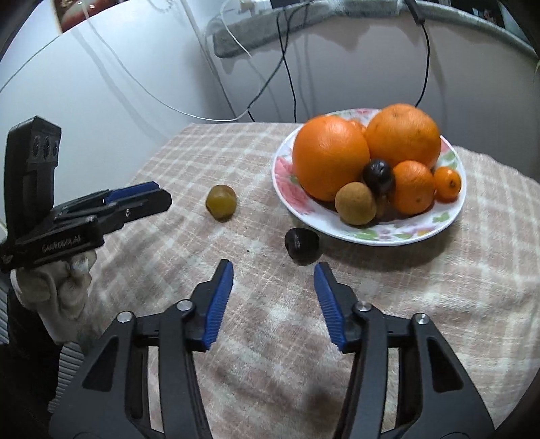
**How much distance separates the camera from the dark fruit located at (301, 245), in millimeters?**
144 mm

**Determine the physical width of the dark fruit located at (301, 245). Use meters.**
0.025 m

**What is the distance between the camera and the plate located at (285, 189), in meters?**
0.164 m

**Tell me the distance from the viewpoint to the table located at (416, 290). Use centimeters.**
11.0 cm

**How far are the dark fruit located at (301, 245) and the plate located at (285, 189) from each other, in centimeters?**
4.7 cm

